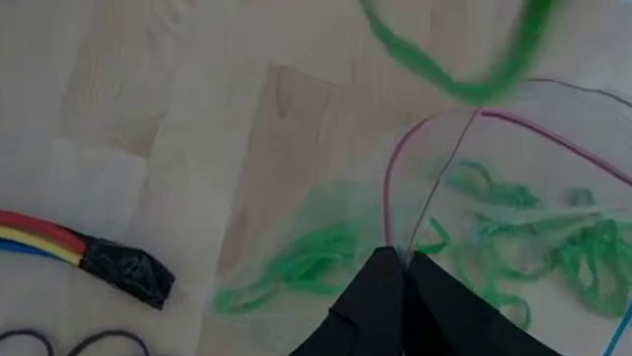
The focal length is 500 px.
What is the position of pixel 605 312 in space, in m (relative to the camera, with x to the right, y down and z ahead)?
(0.186, 0.086, 0.304)

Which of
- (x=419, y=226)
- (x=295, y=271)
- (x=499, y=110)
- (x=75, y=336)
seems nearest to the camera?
(x=75, y=336)

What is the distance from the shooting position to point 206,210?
0.798 feet

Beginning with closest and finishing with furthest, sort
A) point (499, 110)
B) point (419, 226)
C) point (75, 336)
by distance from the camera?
point (75, 336) → point (419, 226) → point (499, 110)

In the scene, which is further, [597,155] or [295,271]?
[597,155]

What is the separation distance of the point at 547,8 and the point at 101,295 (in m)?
0.318

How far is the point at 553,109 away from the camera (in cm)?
31.7

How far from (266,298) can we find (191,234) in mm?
48

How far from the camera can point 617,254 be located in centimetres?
31.4

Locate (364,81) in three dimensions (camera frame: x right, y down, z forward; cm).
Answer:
(2.7, -5.4, 27.9)

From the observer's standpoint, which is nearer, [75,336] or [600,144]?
[75,336]

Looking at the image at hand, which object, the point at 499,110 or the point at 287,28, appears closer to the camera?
the point at 287,28

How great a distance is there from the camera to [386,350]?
0.062 meters

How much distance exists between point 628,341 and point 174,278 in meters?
0.285

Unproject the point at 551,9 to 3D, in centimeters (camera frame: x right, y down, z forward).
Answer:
(16.0, -11.4, 32.9)

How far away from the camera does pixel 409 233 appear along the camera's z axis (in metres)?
0.273

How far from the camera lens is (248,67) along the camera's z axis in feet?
0.854

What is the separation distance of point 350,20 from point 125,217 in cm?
15.9

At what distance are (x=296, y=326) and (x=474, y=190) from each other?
0.130 meters

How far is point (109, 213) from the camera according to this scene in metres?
0.231

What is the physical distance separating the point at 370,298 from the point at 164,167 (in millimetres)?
183

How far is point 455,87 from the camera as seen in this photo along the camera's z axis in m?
0.296

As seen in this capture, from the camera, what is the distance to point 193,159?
24.5 centimetres
